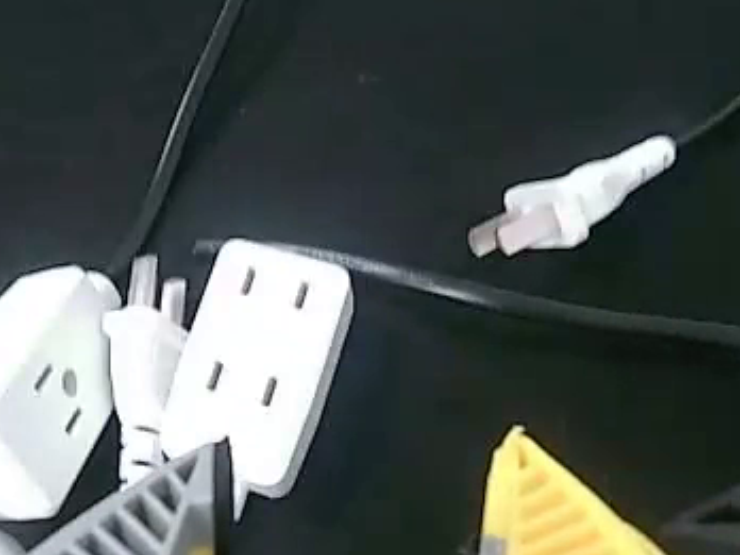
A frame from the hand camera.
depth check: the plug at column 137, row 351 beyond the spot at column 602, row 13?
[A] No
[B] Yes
[A]
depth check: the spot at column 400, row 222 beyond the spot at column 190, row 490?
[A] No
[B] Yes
[B]
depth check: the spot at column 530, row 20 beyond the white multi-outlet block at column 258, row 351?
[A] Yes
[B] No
[A]
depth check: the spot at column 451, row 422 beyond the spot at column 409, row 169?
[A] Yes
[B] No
[B]
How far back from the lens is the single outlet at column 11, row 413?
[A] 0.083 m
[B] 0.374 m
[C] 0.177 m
[C]
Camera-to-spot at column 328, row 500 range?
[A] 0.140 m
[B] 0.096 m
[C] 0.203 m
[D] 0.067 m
[C]
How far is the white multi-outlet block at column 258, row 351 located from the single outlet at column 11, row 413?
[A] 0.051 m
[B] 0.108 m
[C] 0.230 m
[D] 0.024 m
[A]
